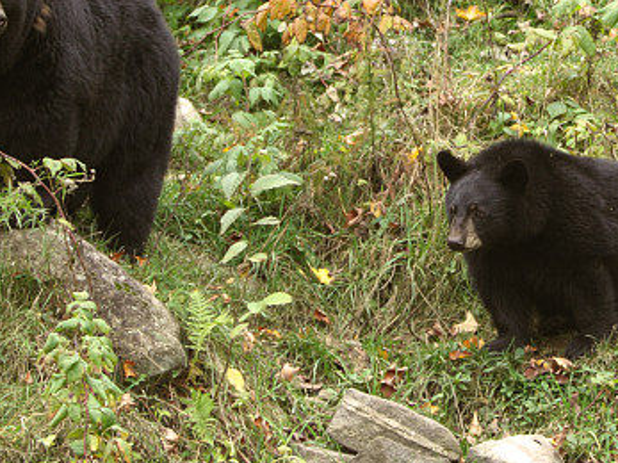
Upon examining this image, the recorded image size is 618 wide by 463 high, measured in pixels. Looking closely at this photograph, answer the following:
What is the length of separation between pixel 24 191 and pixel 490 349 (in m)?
2.76

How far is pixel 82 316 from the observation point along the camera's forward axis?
990 centimetres

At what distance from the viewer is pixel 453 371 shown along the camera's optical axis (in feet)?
44.2

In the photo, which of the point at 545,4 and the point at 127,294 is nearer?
the point at 127,294

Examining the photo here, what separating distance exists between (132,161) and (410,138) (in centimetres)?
205

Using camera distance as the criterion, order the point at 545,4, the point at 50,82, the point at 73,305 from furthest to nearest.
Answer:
the point at 545,4 > the point at 50,82 > the point at 73,305

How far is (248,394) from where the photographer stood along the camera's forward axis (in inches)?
465

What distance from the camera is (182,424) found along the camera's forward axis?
11551mm

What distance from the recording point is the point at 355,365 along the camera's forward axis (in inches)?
529

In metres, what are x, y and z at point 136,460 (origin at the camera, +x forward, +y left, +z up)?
(10.87, 0.65, -0.86)

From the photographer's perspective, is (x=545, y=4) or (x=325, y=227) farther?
(x=545, y=4)

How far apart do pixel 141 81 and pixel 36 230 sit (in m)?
1.68

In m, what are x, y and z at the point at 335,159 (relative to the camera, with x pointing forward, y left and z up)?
(15.22, -0.14, 0.38)

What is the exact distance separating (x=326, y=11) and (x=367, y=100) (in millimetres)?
602

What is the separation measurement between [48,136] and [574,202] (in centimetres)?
269

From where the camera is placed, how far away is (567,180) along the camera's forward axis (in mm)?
13601

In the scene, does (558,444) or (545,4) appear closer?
(558,444)

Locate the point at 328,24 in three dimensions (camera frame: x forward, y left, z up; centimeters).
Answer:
(1539, -10, 111)

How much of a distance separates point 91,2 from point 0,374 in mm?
2320

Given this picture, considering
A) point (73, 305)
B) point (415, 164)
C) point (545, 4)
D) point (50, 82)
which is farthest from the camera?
point (545, 4)

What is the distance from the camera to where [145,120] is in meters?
13.8

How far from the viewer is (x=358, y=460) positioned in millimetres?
11597

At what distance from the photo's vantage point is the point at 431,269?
14.5 meters
